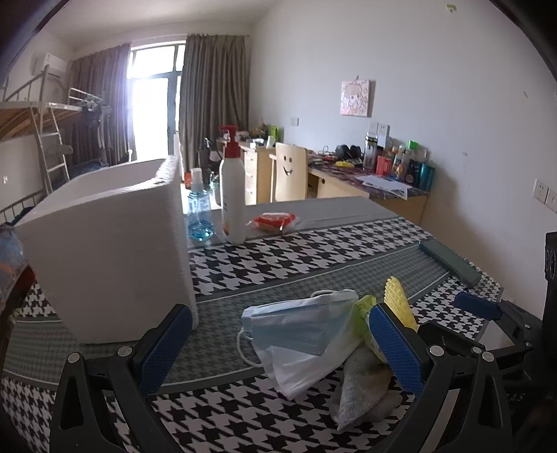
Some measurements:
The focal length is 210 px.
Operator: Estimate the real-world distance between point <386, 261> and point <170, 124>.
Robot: Approx. 386.8 centimetres.
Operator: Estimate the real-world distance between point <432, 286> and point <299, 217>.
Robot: Approx. 29.5 centimetres.
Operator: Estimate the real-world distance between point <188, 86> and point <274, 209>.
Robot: Approx. 355.0 centimetres.
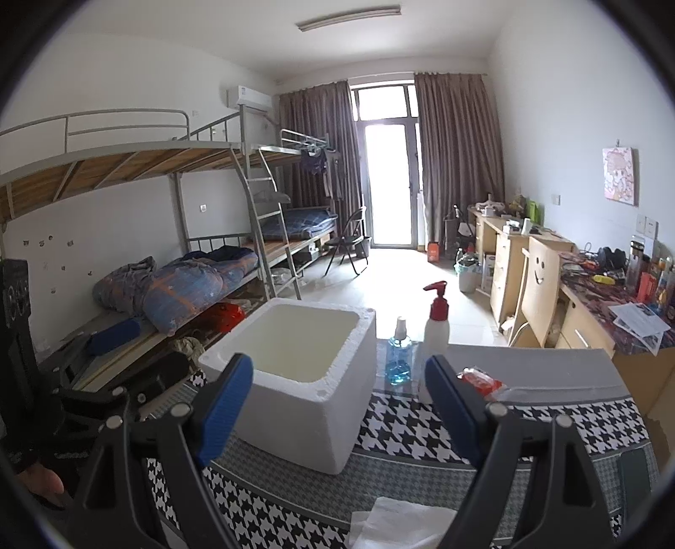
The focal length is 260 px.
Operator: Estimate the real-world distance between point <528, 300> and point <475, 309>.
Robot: Approx. 104.8 centimetres.
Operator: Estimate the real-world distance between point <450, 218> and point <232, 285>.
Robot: Approx. 269.3 centimetres.
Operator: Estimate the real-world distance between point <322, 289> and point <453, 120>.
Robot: Approx. 294.2 centimetres.
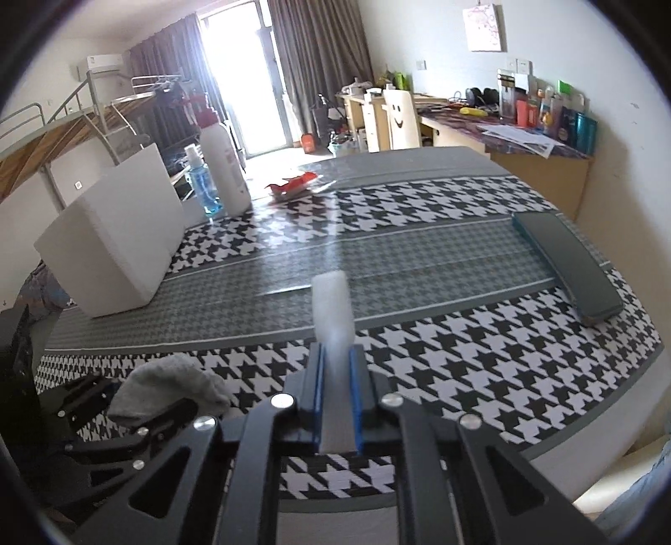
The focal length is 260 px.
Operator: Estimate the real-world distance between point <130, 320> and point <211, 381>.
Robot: Approx. 19.6 centimetres.
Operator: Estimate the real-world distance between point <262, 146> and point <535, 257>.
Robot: Approx. 402.3 centimetres.
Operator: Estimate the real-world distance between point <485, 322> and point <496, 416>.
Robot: Approx. 7.4 centimetres.
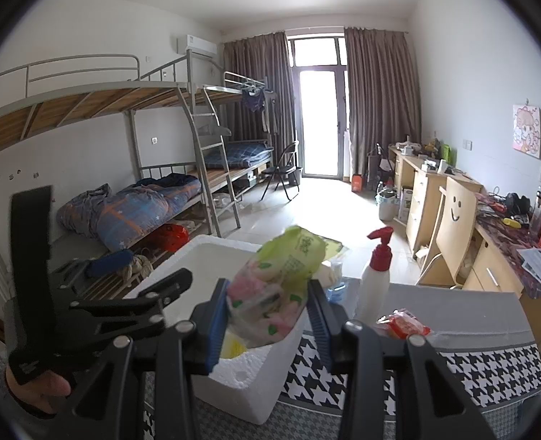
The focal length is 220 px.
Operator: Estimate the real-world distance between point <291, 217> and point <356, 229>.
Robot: Approx. 73.2 centimetres.
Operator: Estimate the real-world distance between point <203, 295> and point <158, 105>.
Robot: Approx. 274.0 centimetres.
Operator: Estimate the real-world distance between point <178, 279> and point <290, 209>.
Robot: Approx. 254.3 centimetres.
